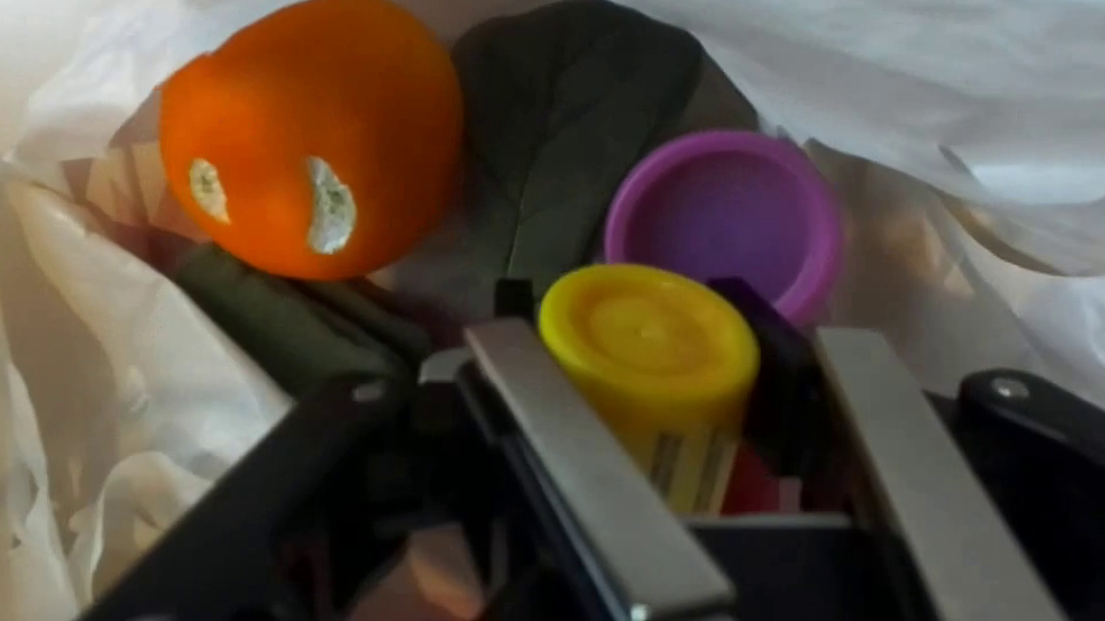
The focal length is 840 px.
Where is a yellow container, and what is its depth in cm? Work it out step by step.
Position in the image: (648, 339)
Opposite edges: (592, 265), (735, 449)
Apparent size = sqrt((735 - 592)^2 + (449 - 265)^2) = 233 px
Physical size ≈ 3.9 cm
Depth = focal length * physical size / apparent size = 840 * 3.9 / 233 = 14.1 cm
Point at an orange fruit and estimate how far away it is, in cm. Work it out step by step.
Position in the image: (312, 113)
Opposite edges: (186, 210), (455, 76)
Apparent size = sqrt((455 - 186)^2 + (210 - 76)^2) = 301 px
Physical size ≈ 7.4 cm
Depth = focal length * physical size / apparent size = 840 * 7.4 / 301 = 20.7 cm
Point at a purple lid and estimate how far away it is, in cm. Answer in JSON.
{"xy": [683, 233], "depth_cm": 19.4}
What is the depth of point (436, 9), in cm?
22.7
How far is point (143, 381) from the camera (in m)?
0.227
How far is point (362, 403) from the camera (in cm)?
11.2
